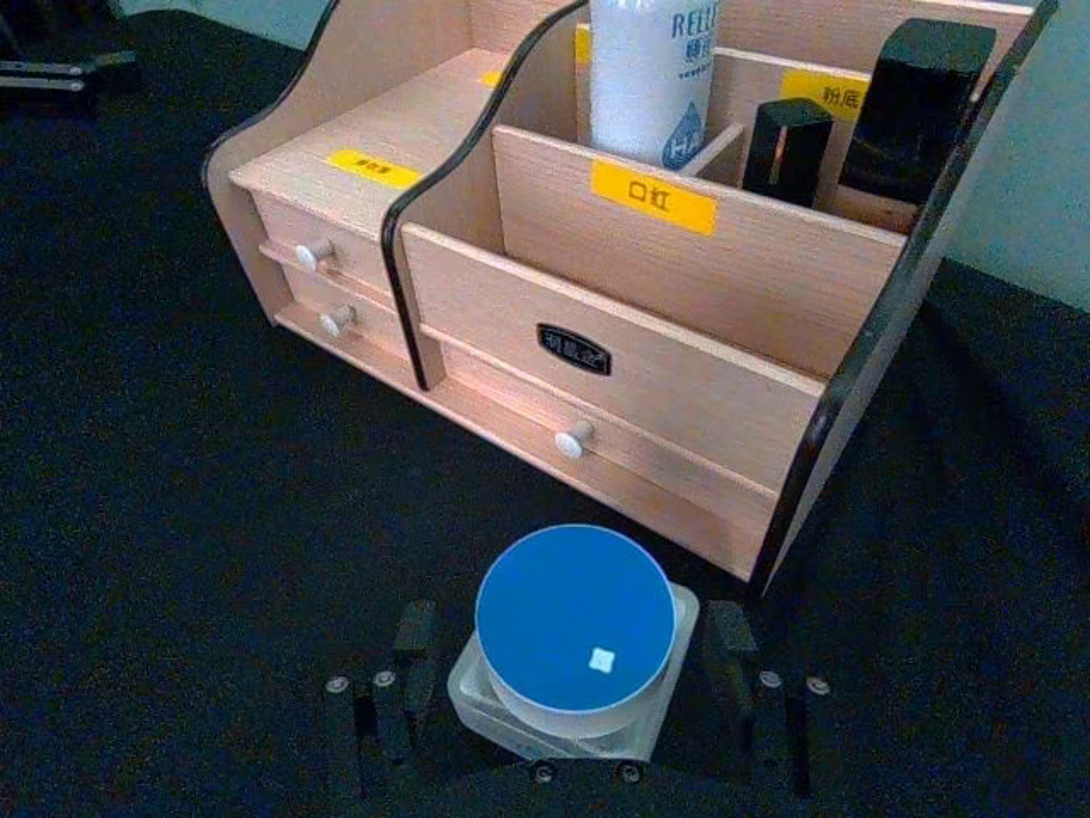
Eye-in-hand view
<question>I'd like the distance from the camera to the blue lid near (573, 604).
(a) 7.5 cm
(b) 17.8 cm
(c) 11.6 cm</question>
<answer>b</answer>
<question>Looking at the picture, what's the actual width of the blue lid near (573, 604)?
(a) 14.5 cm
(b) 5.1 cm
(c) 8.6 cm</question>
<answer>b</answer>
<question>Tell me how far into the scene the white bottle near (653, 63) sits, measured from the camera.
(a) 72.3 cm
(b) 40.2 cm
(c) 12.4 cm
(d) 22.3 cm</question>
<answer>d</answer>
